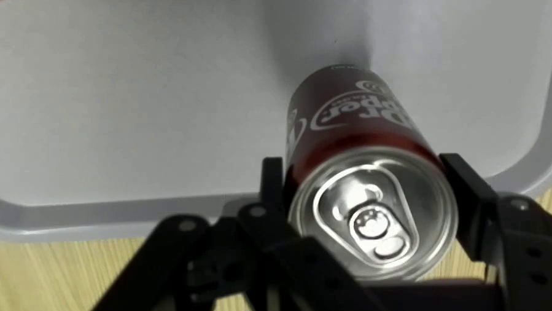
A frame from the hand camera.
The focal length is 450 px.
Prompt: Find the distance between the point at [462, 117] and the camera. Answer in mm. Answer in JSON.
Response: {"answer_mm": 280}

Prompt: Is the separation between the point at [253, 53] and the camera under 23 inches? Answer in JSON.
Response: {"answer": true}

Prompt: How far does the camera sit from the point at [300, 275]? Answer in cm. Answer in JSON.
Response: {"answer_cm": 9.3}

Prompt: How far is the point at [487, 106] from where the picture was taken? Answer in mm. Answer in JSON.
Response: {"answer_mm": 276}

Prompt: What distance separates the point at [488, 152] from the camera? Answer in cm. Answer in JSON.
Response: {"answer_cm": 29.1}

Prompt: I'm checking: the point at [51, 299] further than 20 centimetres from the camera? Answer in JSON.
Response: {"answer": true}

